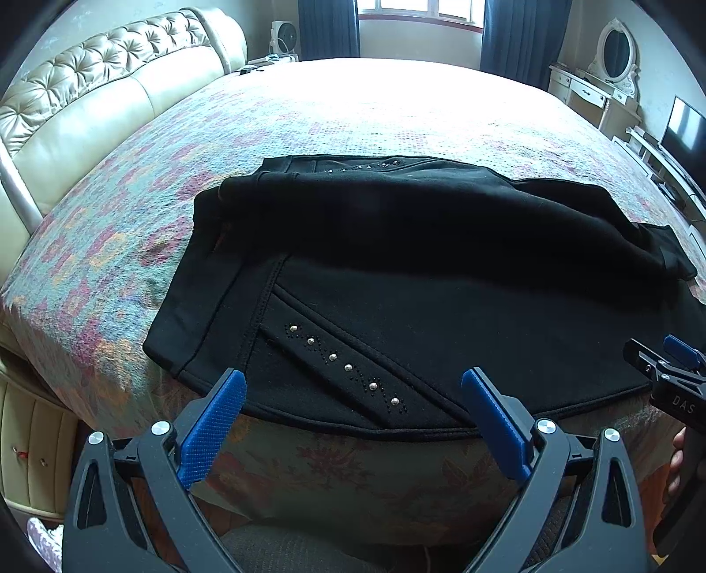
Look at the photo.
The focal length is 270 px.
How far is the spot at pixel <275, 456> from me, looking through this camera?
152 mm
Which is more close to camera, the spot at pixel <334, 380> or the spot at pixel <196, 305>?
The spot at pixel <334, 380>
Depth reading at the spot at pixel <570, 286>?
194 mm
